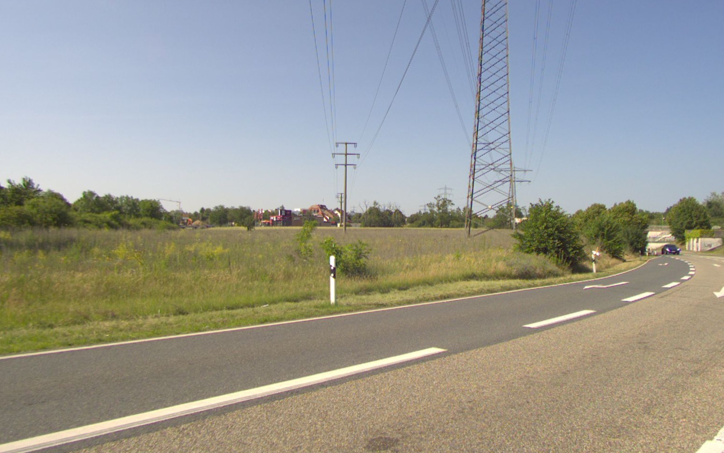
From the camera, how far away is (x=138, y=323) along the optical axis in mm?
8582

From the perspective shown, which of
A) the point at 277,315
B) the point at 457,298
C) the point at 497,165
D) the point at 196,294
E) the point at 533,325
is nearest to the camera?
the point at 533,325

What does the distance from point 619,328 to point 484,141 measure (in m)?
58.2

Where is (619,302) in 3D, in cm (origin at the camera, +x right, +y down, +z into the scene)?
(631, 180, 1219)

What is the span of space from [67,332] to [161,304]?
8.87ft

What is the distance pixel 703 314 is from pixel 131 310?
1174cm

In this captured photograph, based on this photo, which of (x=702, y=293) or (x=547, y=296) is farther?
(x=702, y=293)

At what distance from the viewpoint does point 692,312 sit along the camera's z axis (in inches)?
420

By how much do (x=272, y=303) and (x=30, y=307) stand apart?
483cm

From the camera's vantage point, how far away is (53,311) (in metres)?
9.11

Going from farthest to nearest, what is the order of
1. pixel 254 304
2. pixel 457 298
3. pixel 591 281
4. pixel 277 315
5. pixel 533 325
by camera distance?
1. pixel 591 281
2. pixel 457 298
3. pixel 254 304
4. pixel 277 315
5. pixel 533 325

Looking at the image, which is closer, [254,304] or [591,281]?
[254,304]

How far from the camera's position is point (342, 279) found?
15.8 meters

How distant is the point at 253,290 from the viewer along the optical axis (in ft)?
43.6

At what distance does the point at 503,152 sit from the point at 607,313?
60743 millimetres

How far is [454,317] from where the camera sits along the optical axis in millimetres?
9705

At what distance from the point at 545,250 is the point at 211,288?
880 inches

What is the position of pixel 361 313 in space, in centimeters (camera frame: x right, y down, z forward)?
(-1, 172, 1014)

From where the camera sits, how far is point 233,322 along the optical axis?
8896mm

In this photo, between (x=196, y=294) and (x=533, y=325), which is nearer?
(x=533, y=325)

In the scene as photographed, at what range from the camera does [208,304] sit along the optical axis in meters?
10.8

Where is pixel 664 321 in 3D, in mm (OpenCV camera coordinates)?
(5804, 1749, 9543)

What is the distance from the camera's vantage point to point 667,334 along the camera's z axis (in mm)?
8000
